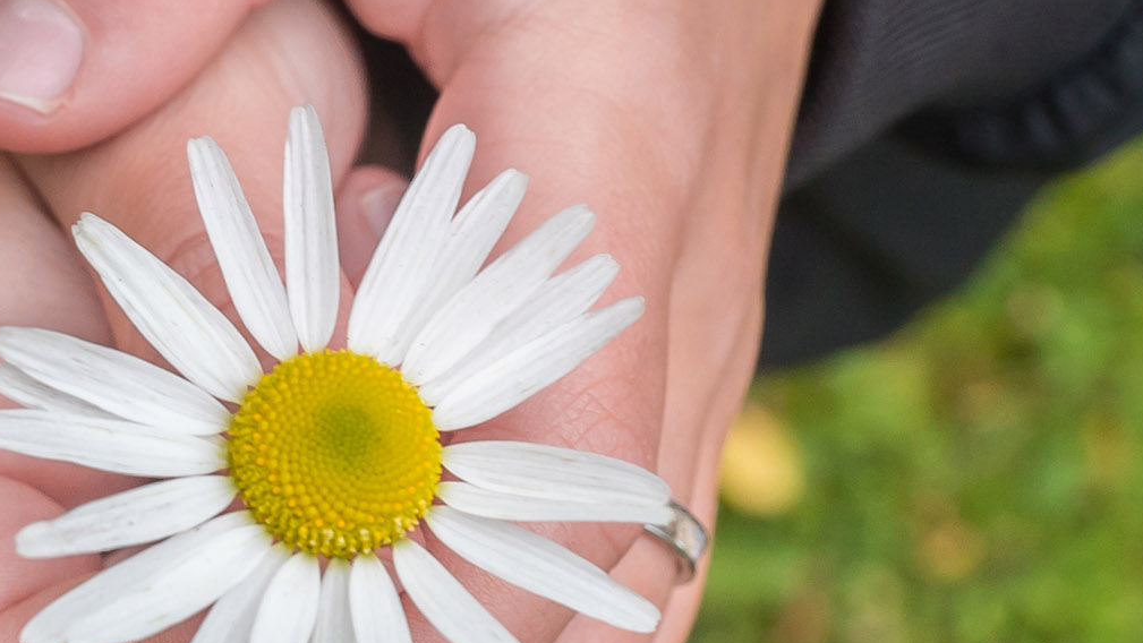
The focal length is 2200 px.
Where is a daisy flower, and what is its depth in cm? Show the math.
Position in the image: (323, 454)
Edge pixels: (24, 633), (616, 268)
Apparent size = sqrt((616 - 24)^2 + (633 - 268)^2) = 695 px
True size ≈ 6.5 cm
Distance from the camera = focal length * true size / apparent size = 2200 * 6.5 / 695 = 20.6 cm
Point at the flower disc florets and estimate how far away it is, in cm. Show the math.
Position in the image: (334, 454)
Edge pixels: (238, 410), (434, 497)
Apparent size = sqrt((434 - 238)^2 + (497 - 410)^2) = 214 px
True size ≈ 2.0 cm
Distance from the camera = focal length * true size / apparent size = 2200 * 2.0 / 214 = 20.6 cm
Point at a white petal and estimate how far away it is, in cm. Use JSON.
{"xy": [95, 443], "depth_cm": 20.2}
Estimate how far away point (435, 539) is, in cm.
21.2
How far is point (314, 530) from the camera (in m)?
0.20
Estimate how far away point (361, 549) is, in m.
0.21
